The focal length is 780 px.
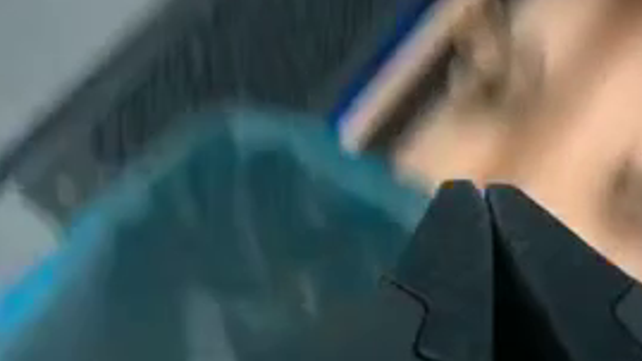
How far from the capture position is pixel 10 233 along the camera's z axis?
147.9cm

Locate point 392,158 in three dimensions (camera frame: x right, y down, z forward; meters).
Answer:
(0.048, -0.015, 0.509)

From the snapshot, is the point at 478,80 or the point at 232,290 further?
the point at 478,80

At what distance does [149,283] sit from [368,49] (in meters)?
0.56

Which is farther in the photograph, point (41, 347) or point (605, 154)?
point (605, 154)

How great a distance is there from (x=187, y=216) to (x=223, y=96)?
547 millimetres

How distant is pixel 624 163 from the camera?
0.47m

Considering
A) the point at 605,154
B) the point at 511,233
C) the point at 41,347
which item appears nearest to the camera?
the point at 511,233

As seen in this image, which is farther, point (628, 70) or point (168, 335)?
point (628, 70)

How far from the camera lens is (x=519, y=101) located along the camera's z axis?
1.672ft

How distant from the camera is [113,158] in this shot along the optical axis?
80.0 centimetres

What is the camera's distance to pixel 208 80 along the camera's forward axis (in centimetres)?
82.4

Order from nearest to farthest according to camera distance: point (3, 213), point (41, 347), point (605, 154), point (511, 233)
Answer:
point (511, 233) < point (41, 347) < point (605, 154) < point (3, 213)

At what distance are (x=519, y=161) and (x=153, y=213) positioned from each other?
0.934 ft

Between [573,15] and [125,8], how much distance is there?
132.9 centimetres

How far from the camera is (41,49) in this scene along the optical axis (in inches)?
66.19

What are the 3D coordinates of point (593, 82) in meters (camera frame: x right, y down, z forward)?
(0.185, -0.066, 0.505)

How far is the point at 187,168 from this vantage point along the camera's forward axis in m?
0.28

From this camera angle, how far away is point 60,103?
1599mm

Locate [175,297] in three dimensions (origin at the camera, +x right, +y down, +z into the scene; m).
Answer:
(-0.048, 0.039, 0.278)

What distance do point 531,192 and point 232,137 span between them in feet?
0.85

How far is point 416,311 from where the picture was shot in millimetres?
69

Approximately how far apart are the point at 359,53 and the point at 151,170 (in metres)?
0.55
